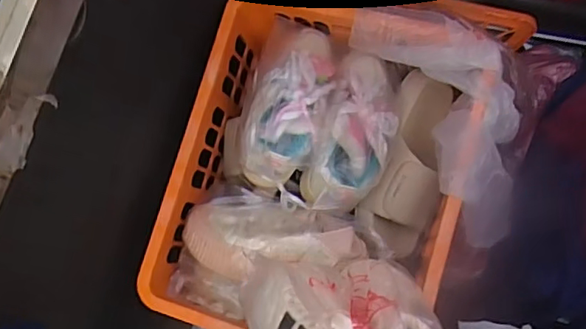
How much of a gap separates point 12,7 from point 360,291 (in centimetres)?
39.9

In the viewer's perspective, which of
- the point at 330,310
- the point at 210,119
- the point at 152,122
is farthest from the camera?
the point at 210,119

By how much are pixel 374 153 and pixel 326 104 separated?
0.088 metres

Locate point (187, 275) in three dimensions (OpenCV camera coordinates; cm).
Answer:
(-14.6, 15.4, 75.9)

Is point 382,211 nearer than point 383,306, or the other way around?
point 383,306

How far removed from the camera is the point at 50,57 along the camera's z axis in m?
0.429

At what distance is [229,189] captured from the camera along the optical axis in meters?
0.813

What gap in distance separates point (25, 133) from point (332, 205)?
370mm

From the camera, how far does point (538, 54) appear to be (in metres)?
0.875

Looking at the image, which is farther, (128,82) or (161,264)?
(161,264)

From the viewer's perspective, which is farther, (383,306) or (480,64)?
(480,64)

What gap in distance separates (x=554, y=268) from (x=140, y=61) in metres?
0.644

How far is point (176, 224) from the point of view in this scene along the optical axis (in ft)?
2.468

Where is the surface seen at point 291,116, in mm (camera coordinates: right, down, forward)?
(-2, -58, 674)

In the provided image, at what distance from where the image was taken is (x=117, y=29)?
0.566 m

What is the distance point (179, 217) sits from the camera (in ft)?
2.480

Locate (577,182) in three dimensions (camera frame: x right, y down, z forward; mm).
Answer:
(407, 26, 784)

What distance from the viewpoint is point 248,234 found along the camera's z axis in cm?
72.8

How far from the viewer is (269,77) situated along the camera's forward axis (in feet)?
2.308

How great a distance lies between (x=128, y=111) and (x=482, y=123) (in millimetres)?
418

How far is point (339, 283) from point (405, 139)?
0.281 m

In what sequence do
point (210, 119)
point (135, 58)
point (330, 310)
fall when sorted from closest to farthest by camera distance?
1. point (330, 310)
2. point (135, 58)
3. point (210, 119)

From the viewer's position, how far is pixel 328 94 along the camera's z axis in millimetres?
706
